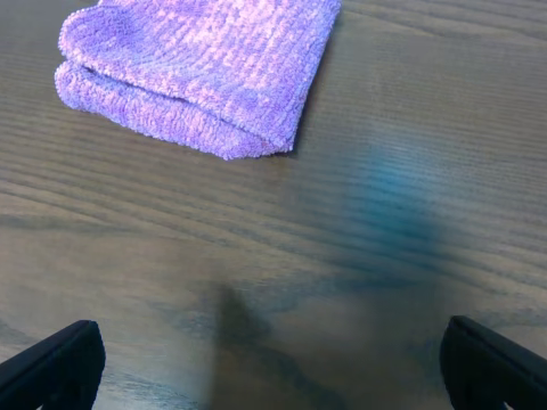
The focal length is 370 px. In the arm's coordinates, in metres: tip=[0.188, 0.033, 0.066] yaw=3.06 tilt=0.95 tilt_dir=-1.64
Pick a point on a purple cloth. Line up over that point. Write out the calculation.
Purple cloth: at (192, 68)
Going straight down, the gripper lands at: (267, 365)
Error right in the picture ≈ -0.043 m
Error up in the picture ≈ 0.156 m
Picture right, in the arm's axes = (cos(yaw), sin(yaw)) = (cos(3.06), sin(3.06)) = (-0.997, 0.082)
Picture up, in the arm's axes = (-sin(yaw), cos(yaw)) = (-0.082, -0.997)
Move = error right × picture right + error up × picture up = -0.043 × (-0.997, 0.082) + 0.156 × (-0.082, -0.997) = (0.030, -0.159) m
Target = tip + move = (0.188, 0.033) + (0.030, -0.159) = (0.218, -0.126) m
Distance to move = √(0.030² + (-0.159)²) = 0.162 m
Already lined up (within 0.02 m)? 0.162 ≥ 0.02, so no
